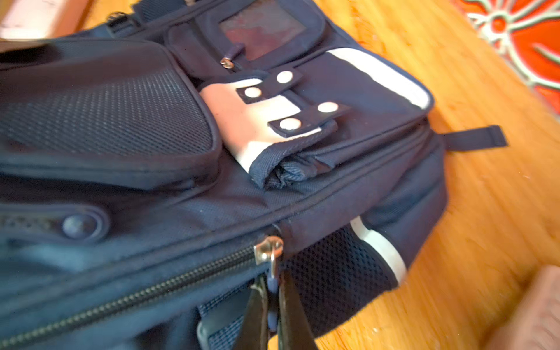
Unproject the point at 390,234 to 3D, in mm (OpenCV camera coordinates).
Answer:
(74, 39, 124)

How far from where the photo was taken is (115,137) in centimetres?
8.1

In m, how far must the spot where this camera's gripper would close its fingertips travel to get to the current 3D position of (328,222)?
0.04

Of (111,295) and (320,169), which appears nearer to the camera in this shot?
(111,295)

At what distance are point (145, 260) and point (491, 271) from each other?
0.971 ft

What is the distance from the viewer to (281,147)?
0.10m

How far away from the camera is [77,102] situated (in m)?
0.09

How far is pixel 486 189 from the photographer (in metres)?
0.22

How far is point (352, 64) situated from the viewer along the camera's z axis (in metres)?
0.20

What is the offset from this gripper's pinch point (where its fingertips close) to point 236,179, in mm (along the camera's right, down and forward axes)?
(-19, -45, 12)

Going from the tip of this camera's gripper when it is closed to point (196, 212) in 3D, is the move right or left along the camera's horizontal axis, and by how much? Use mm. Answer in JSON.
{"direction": "left", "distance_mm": 33}

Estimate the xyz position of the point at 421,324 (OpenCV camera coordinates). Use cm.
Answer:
(14.0, 13.8, 18.4)

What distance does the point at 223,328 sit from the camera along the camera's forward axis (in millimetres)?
87

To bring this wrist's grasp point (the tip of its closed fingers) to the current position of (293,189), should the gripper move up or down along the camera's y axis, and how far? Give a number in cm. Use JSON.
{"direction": "up", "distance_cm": 4.0}

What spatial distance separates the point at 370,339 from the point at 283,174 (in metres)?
0.19

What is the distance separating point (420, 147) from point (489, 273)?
155 mm

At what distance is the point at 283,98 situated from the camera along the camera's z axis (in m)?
0.16

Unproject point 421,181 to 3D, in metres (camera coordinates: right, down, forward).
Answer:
(0.112, 0.009, 0.148)

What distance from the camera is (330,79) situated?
18.2 cm

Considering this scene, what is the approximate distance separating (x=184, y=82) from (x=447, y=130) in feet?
0.97

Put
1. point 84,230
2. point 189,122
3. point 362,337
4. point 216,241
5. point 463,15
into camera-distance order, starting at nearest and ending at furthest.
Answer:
point 84,230 → point 216,241 → point 189,122 → point 362,337 → point 463,15

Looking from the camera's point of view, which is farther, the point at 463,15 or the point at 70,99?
the point at 463,15

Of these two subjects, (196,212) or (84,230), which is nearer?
(84,230)

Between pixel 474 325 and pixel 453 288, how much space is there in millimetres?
30

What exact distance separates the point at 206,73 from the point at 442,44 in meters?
0.33

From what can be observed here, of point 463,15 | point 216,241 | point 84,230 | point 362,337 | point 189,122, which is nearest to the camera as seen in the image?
point 84,230

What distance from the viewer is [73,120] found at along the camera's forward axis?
0.08m
